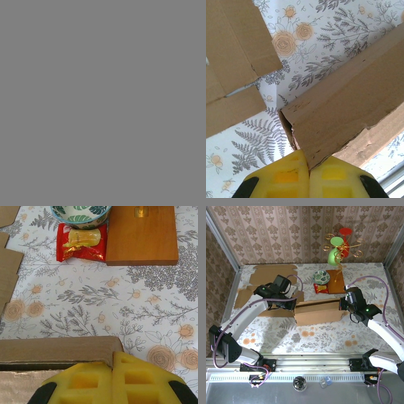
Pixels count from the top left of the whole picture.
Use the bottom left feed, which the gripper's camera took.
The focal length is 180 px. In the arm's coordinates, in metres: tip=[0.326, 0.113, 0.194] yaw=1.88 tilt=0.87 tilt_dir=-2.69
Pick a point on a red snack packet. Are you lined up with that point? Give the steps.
Red snack packet: pixel (81, 243)
Spot straight below the gripper: (131, 368)
Gap right in the image ≈ -0.073 m
Gap up in the image ≈ 0.206 m
Image right, in the arm's axes = (cos(yaw), sin(yaw)) = (cos(1.88), sin(1.88)) = (-0.304, 0.953)
Image up, in the arm's axes = (-sin(yaw), cos(yaw)) = (-0.953, -0.304)
Move = gap right × image right + gap up × image up = -0.073 × (-0.304, 0.953) + 0.206 × (-0.953, -0.304) = (-0.174, -0.132) m
Goal = tip + move = (0.326, 0.113) + (-0.174, -0.132) = (0.152, -0.019) m
Distance to move = √((-0.174)² + (-0.132)²) = 0.218 m
Lined up (within 0.02 m)? 0.218 ≥ 0.02, so no
